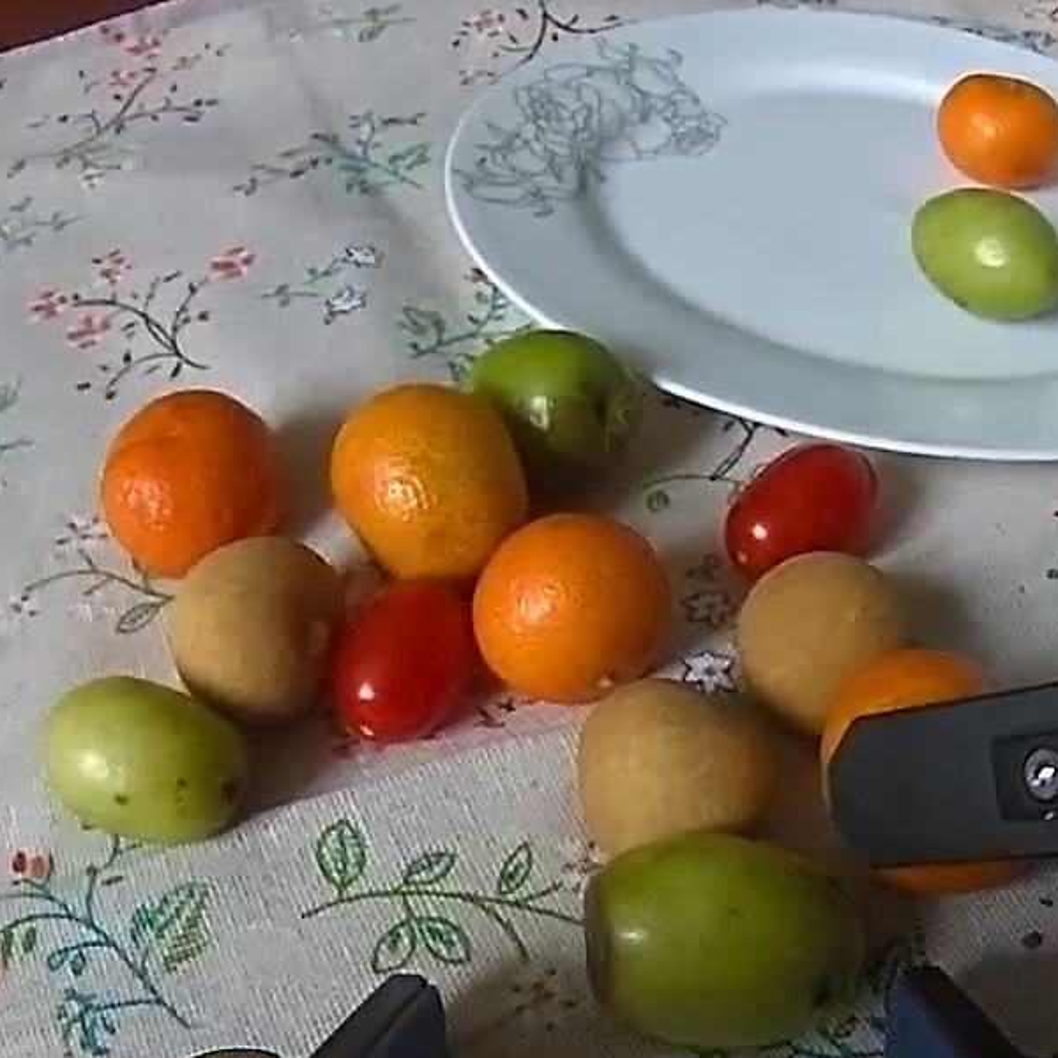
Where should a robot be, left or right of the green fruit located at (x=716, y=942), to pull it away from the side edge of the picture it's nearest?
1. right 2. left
2

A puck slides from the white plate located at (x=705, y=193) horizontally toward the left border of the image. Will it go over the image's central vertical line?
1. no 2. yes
2

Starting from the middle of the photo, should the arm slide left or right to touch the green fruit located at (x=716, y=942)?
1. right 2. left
1

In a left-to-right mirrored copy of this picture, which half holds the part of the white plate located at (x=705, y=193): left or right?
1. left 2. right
1

